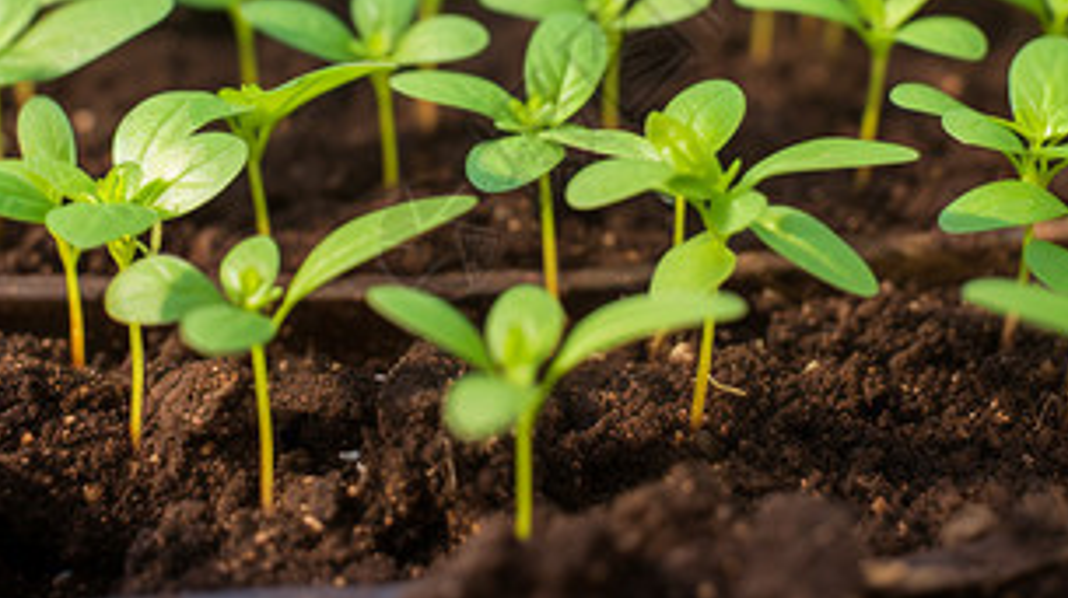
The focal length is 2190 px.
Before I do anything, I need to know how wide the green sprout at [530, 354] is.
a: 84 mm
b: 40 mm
b

